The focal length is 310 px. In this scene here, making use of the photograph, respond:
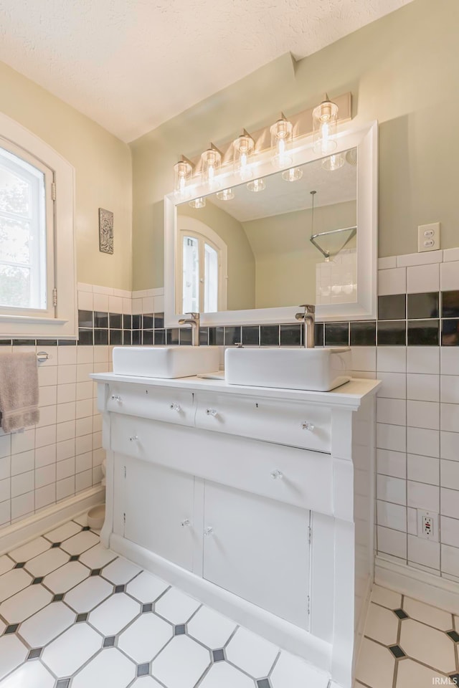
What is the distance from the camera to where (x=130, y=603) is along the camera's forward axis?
1173mm

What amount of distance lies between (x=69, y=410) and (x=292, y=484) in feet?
4.66

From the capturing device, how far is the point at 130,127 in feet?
6.40

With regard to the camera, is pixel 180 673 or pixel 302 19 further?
pixel 302 19

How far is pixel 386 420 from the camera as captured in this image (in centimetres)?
129

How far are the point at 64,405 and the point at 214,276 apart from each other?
45.1 inches

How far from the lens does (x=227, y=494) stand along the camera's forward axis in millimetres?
1134

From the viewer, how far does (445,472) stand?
1181 millimetres

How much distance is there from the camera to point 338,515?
889 mm

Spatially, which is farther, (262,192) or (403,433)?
(262,192)

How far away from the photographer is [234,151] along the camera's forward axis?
1.64 meters

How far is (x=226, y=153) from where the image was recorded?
1.67 metres

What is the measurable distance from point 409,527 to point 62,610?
1.39 metres

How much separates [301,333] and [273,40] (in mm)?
1356

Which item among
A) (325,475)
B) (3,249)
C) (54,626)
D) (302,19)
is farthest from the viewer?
(3,249)

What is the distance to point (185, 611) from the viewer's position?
114 centimetres

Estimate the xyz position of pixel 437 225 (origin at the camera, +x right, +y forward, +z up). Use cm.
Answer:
(80, 118, 46)

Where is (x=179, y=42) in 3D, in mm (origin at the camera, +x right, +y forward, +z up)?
(-232, 1425, 1407)

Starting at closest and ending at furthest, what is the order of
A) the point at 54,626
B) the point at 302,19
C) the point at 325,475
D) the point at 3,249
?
the point at 325,475 < the point at 54,626 < the point at 302,19 < the point at 3,249

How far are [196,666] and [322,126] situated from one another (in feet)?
6.82

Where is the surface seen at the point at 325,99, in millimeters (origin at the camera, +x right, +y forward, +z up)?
(426, 1348, 1081)

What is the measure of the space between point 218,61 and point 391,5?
0.77 m

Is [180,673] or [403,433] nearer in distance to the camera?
[180,673]
